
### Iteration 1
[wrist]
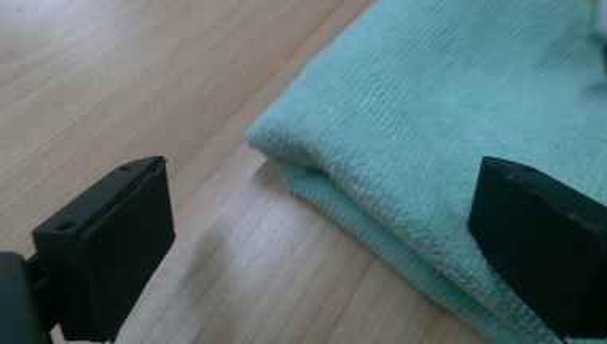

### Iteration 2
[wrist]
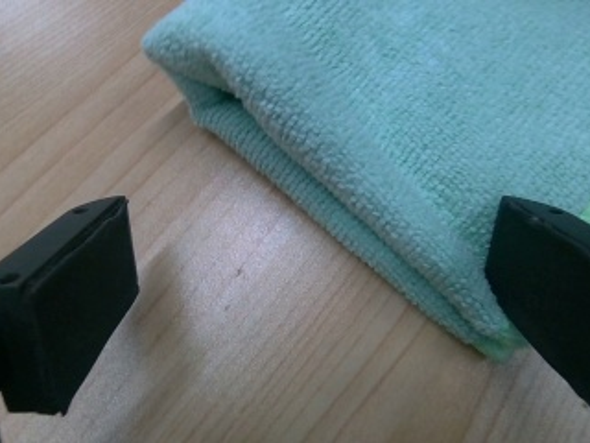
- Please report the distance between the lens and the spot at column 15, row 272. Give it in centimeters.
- around 6.1 cm
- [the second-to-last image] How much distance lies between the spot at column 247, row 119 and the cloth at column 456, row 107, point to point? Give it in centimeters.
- around 7.7 cm
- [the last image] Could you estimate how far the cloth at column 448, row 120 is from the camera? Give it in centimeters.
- around 10.2 cm
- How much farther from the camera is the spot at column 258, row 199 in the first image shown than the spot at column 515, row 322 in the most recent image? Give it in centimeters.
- 4.0 cm
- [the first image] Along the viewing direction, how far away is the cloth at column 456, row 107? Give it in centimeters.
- around 12.0 cm
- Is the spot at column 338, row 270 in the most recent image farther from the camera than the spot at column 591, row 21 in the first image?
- no
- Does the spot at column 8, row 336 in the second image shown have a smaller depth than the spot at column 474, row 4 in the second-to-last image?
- yes
